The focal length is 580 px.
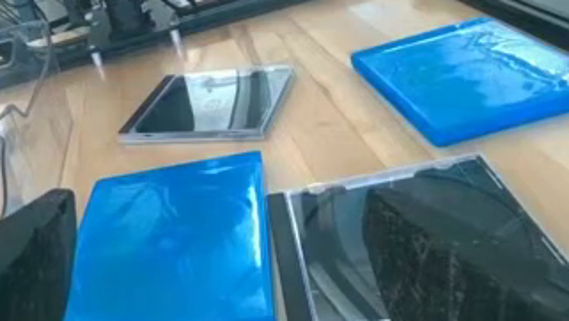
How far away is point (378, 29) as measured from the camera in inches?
24.96

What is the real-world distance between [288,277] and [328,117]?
18.9 cm

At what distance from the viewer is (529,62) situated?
0.488 m

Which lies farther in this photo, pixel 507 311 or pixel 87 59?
pixel 87 59

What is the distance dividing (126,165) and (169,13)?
32.9cm

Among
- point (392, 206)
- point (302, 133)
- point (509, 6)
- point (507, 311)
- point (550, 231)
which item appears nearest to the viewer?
point (507, 311)

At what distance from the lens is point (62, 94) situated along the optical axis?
25.71 inches

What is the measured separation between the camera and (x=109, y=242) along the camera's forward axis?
384mm

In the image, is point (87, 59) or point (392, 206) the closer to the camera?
point (392, 206)

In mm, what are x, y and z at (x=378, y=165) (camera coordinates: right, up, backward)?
(64, -3, -426)

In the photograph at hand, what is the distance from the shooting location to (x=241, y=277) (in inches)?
13.25

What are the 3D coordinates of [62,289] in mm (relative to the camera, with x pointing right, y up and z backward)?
(-36, -22, -92)

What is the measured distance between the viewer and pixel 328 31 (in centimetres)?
65.7

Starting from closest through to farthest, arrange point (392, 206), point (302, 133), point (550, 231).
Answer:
point (392, 206) → point (550, 231) → point (302, 133)

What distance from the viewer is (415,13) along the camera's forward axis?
651 millimetres

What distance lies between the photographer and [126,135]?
20.64 inches

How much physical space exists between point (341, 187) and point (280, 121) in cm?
11.6

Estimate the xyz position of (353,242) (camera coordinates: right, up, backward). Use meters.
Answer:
(0.039, -0.048, -0.359)

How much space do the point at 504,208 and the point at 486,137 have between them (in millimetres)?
81

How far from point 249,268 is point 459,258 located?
0.266 metres

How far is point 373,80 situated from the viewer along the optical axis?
20.55 inches

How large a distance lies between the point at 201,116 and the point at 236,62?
0.411ft
